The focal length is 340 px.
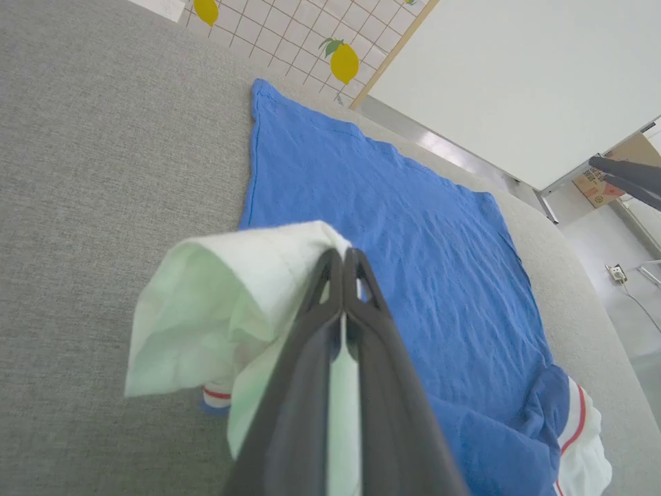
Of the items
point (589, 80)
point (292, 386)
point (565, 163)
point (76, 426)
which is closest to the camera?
point (292, 386)

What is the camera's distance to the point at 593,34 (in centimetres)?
99.4

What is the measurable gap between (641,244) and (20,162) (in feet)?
12.302

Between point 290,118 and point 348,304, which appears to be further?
point 290,118

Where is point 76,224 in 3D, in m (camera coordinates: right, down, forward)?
(-0.131, -0.012, 0.169)

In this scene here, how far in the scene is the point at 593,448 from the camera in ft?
1.036

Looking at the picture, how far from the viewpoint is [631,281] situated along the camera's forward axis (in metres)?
2.092

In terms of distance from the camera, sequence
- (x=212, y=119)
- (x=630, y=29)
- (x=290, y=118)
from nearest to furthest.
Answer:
(x=212, y=119)
(x=290, y=118)
(x=630, y=29)

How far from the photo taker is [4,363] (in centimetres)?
13.3

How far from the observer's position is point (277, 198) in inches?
9.65

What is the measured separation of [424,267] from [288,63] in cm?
75.2

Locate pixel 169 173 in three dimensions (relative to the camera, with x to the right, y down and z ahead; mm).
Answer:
(-103, -48, 212)

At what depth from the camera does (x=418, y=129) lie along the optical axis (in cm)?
128.5

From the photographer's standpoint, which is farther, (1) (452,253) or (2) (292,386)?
(1) (452,253)

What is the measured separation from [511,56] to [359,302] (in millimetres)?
1289

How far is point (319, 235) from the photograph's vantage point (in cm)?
10.6

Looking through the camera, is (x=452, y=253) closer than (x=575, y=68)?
Yes

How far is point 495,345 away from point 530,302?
10.7 centimetres

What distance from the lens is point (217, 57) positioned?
31.2cm

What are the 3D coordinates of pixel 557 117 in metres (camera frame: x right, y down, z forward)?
(0.884, -0.510, 1.269)

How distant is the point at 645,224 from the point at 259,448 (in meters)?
3.745

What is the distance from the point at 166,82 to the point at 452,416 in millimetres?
317

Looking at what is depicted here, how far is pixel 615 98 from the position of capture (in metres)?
1.205
